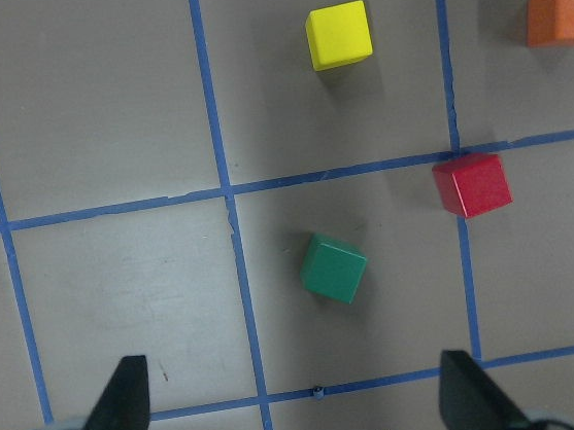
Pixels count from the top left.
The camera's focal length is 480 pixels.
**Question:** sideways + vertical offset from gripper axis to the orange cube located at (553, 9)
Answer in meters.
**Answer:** 0.265 meters to the right; 0.196 meters up.

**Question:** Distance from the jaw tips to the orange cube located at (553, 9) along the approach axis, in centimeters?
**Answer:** Approximately 29.9 centimeters.

